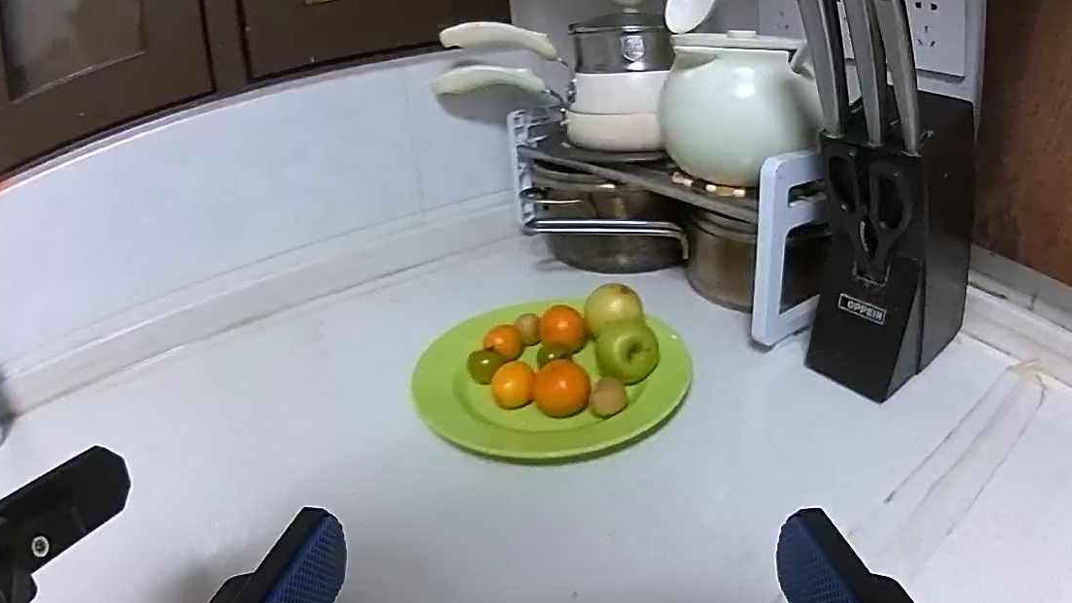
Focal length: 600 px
Q1. Suppose the robot is aiming for the green apple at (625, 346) but is positioned above the black knife block at (883, 329) by mistake. To fix this, should it move left or right?
A1. Left

Q2. If the image were spun half a turn in its own plane, would the black knife block at (883, 329) lie to the right or left of the green apple?
A2. Left

